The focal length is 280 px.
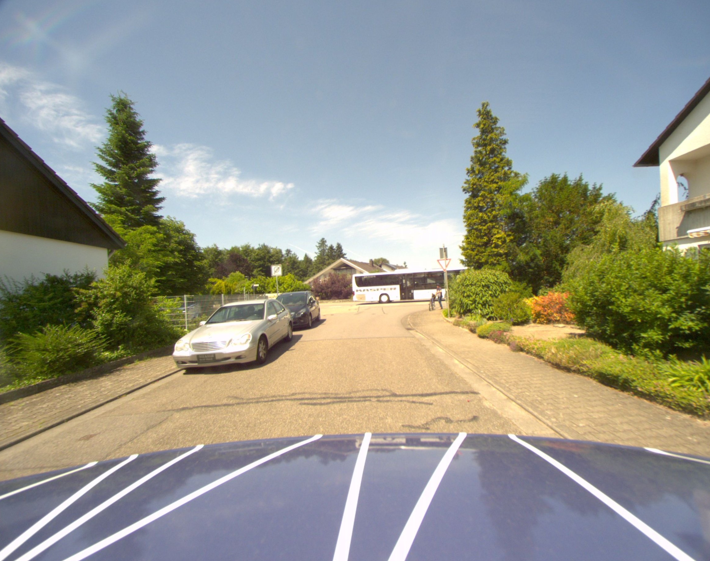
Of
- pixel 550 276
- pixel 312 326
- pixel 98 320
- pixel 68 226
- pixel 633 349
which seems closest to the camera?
pixel 633 349

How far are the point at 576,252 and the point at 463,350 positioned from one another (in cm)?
1065

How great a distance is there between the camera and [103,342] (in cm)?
698

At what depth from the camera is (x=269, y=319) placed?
7.33 metres

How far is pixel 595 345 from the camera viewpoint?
5030 millimetres

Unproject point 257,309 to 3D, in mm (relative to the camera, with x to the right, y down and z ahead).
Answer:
(-2550, 775, 7501)

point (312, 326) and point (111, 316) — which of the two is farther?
point (312, 326)

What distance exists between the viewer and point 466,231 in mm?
18242

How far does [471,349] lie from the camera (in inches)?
277

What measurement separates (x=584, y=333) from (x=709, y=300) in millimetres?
1847

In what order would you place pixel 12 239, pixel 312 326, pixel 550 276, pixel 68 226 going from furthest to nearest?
pixel 550 276, pixel 312 326, pixel 68 226, pixel 12 239

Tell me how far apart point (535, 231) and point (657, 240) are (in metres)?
5.14

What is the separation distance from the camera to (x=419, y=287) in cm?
2888

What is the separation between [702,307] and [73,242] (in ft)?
47.2

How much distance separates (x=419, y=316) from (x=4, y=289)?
1396 cm

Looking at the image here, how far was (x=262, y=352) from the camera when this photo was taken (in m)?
6.41

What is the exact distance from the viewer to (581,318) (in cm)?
515

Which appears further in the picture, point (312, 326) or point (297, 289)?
point (297, 289)

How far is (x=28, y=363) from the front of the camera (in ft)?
17.1

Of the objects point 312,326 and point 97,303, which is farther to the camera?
point 312,326

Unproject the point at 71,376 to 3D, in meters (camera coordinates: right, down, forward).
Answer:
(-5.50, 1.88, 5.67)

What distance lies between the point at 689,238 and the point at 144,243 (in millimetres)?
21095

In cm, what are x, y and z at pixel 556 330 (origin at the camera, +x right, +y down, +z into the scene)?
(573, 143, 758)
